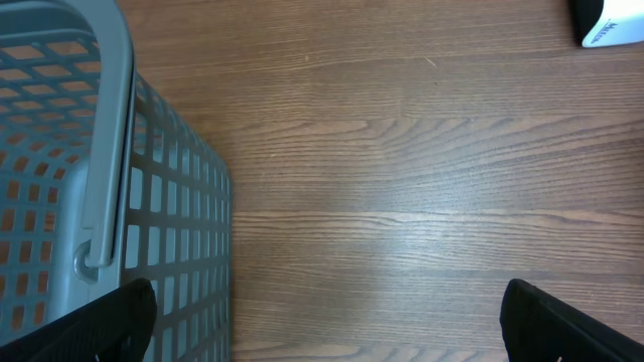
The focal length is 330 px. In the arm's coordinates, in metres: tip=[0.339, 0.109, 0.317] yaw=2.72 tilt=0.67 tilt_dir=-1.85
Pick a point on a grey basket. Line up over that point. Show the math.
Grey basket: at (115, 180)
Where the gripper would land: (350, 260)
Offset right in the picture ≈ -0.106 m
Offset up in the picture ≈ 0.046 m
Picture right, in the arm's axes = (cos(yaw), sin(yaw)) = (cos(2.72), sin(2.72)) = (-0.912, 0.409)
Picture up, in the arm's axes = (-sin(yaw), cos(yaw)) = (-0.409, -0.912)
Move = offset right × picture right + offset up × picture up = -0.106 × (-0.912, 0.409) + 0.046 × (-0.409, -0.912) = (0.078, -0.085) m
Target = tip + move = (0.339, 0.109) + (0.078, -0.085) = (0.417, 0.024) m
Length of the move = √(0.078² + (-0.085)²) = 0.115 m
Lined up before moving (within 0.02 m)? 0.115 ≥ 0.02, so no
